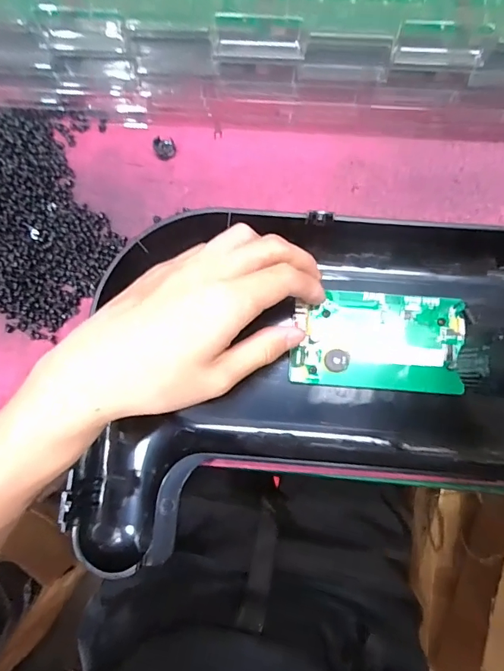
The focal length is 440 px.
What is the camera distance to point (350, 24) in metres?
0.259

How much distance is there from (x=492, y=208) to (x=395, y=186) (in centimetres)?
6.6

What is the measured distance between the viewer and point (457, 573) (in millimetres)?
746

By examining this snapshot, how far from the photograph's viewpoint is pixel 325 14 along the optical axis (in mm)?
259

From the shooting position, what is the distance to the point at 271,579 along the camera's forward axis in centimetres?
43.3

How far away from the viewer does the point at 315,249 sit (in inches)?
12.84

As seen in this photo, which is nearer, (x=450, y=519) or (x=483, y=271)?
(x=483, y=271)

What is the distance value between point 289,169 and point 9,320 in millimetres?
212

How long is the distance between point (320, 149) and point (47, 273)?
201 millimetres

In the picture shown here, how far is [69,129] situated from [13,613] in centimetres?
95.8

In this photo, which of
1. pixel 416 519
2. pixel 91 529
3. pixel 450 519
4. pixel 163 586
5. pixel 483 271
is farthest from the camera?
pixel 416 519

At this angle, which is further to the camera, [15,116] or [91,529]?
[15,116]

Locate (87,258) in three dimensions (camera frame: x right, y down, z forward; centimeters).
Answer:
(-10.8, -5.1, 29.2)

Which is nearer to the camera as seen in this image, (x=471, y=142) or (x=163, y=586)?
(x=471, y=142)

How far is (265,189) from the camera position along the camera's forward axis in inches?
12.02

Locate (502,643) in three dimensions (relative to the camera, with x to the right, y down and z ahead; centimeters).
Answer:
(23.7, 29.2, 42.0)

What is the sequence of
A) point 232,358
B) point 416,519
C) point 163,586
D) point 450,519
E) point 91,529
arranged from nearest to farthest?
point 232,358 → point 91,529 → point 163,586 → point 450,519 → point 416,519

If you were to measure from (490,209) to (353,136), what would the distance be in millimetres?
104

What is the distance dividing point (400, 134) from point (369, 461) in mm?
219

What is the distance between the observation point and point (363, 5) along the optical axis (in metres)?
0.262

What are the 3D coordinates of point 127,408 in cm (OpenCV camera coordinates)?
(-6.0, 3.6, 21.6)

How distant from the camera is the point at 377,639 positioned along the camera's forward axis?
0.376 m

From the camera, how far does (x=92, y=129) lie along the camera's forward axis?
311mm
